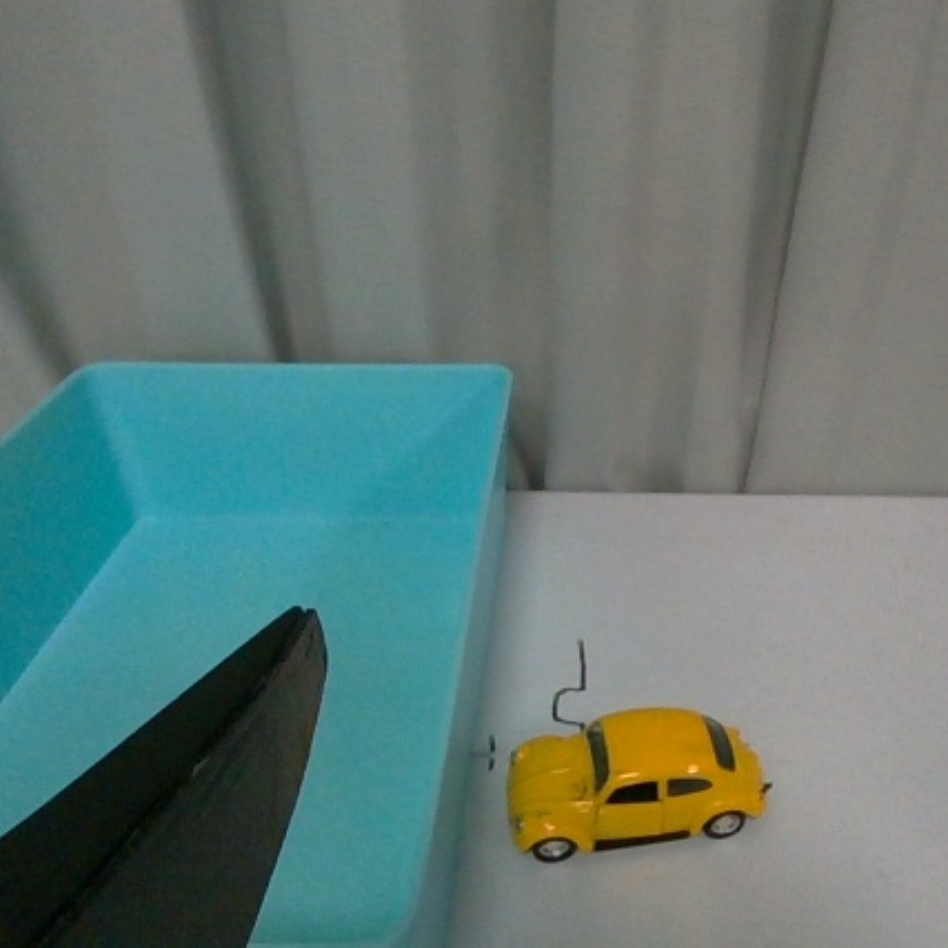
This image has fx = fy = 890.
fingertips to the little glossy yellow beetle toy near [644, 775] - 26 centimetres
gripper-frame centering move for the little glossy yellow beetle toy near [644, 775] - 1 centimetre to the right; 22 centimetres down
